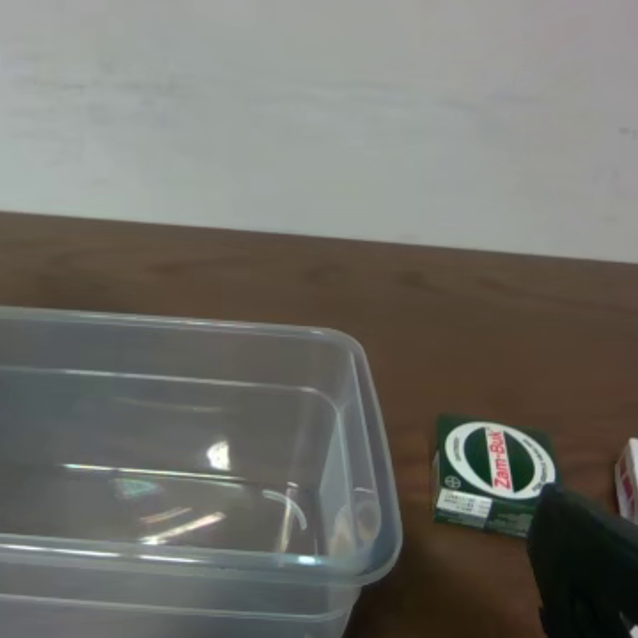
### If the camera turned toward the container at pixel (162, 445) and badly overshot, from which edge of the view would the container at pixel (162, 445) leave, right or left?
right

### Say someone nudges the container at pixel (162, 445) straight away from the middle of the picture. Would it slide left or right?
left

